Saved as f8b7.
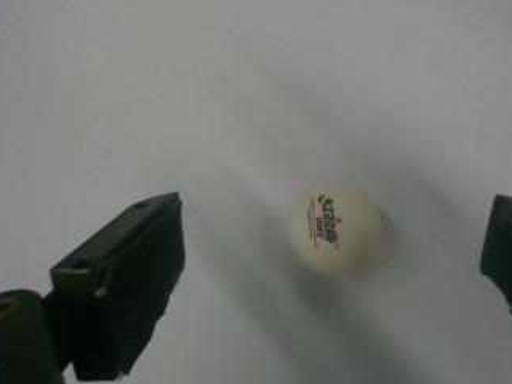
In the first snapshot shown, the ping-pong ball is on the right.
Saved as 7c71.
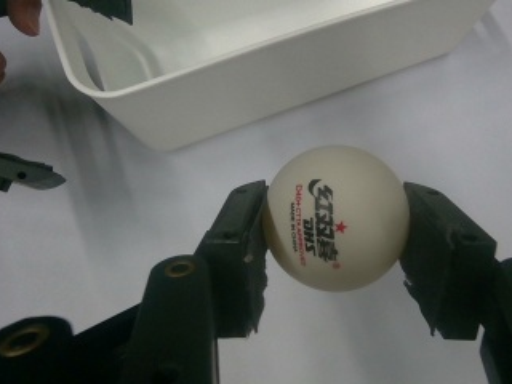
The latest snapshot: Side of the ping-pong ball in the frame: right.
